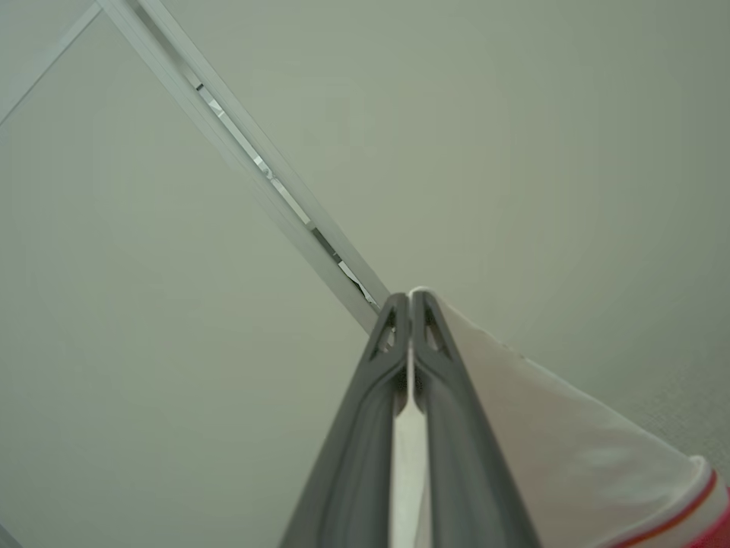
less depth (pixel (235, 380) vs pixel (658, 79)): Pixel (658, 79)
depth to pixel (384, 260): 62.6cm
camera-to-pixel (264, 29) distance: 57.5cm
